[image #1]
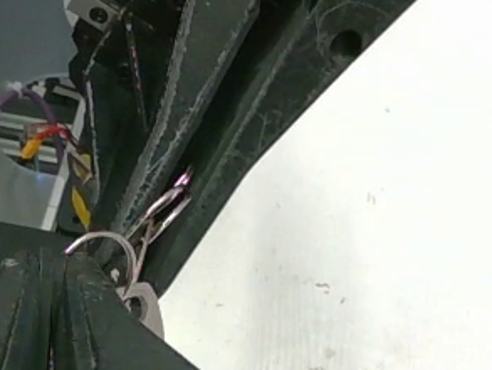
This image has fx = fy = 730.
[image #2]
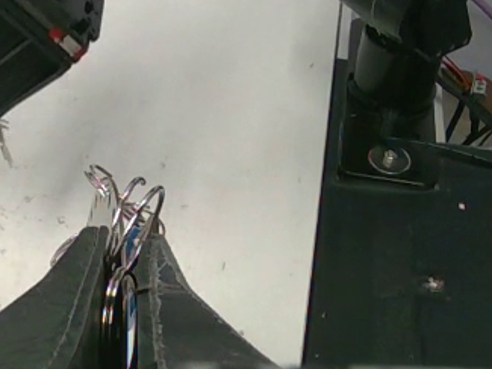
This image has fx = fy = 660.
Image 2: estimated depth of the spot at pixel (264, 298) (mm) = 427
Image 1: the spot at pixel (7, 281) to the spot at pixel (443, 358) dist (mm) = 435
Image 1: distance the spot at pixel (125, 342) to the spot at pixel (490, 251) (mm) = 500
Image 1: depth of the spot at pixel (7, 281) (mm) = 118
